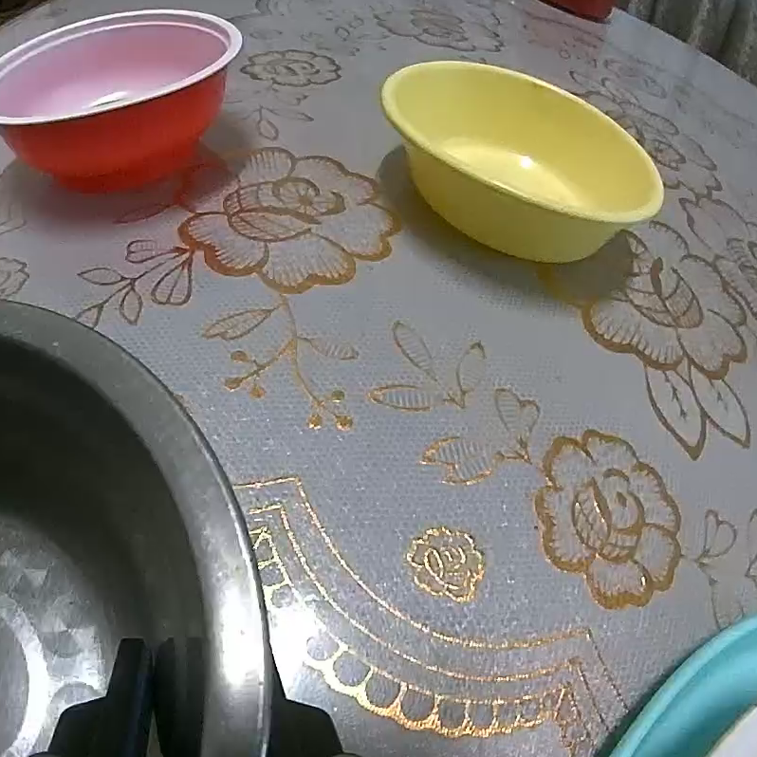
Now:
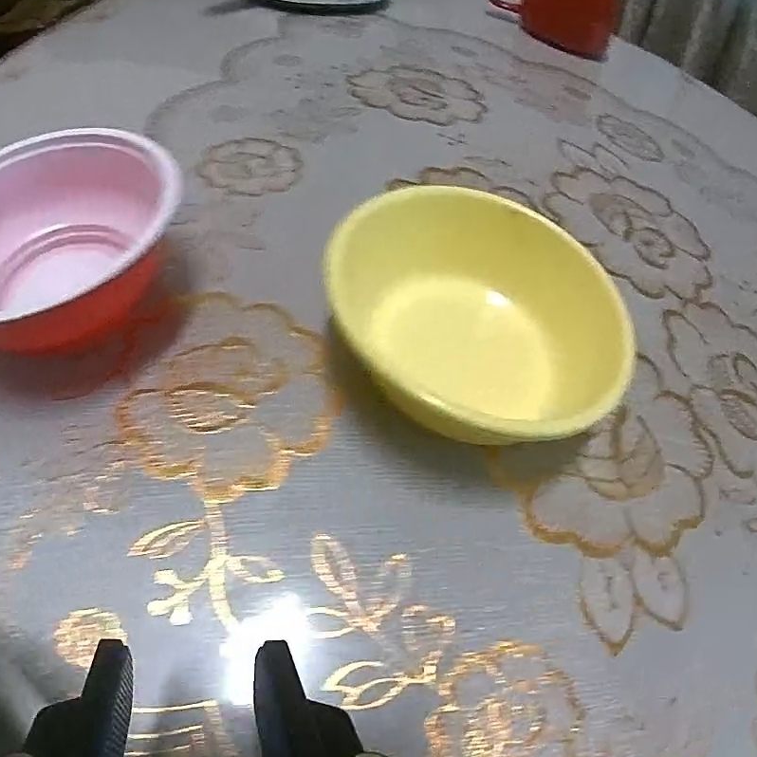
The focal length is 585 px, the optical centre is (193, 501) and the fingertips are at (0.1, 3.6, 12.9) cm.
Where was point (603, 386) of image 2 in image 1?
[643, 201]
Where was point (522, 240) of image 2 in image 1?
[548, 111]
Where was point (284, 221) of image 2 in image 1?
[328, 103]
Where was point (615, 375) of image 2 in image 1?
[650, 197]
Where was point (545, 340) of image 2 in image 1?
[580, 195]
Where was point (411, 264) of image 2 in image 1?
[452, 129]
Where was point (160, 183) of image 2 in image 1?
[223, 40]
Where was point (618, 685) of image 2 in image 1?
[703, 487]
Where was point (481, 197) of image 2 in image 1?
[507, 73]
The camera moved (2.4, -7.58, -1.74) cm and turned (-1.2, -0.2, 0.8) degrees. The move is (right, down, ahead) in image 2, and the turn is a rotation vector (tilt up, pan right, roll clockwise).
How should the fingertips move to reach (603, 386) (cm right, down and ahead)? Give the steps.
In image 1: (643, 201)
Lens distortion: too large to triangulate
Estimated depth ≈ 16.2 cm
Right of the camera ≈ 14.1 cm
Down from the camera ≈ -4.0 cm
From the fingertips = (right, down, depth) − fingertips = (14.1, -4.0, 16.2) − (0.1, 3.6, 12.9) = (14.0, -7.6, 3.3) cm
Between the fingers? no
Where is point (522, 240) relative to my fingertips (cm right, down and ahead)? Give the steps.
In image 1: (548, 111)
Lens distortion: too large to triangulate
Estimated depth ≈ 19.8 cm
Right of the camera ≈ 13.7 cm
Down from the camera ≈ -10.9 cm
From the fingertips = (right, down, depth) − fingertips = (13.7, -10.9, 19.8) − (0.1, 3.6, 12.9) = (13.6, -14.5, 6.9) cm
Between the fingers? no
